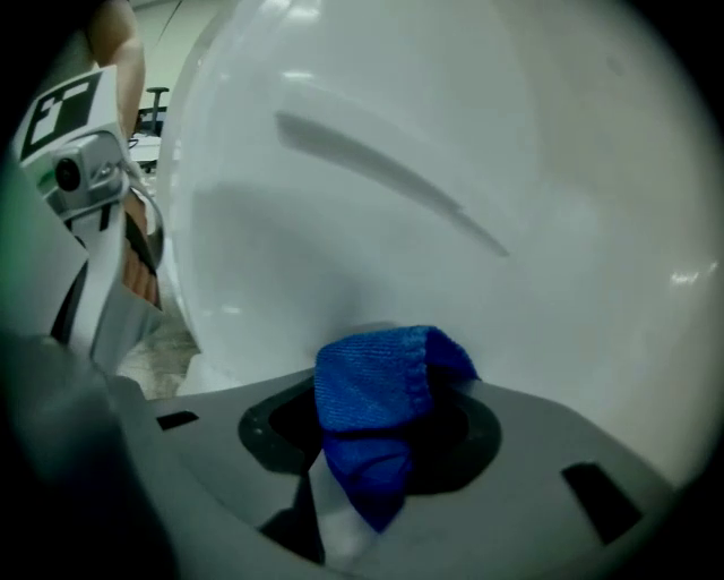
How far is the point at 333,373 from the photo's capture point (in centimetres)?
7.8

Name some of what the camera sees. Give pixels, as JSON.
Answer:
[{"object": "cabinet", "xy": [453, 171]}, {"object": "blue cloth", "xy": [379, 391]}]

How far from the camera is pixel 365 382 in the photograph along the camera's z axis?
7.2 centimetres
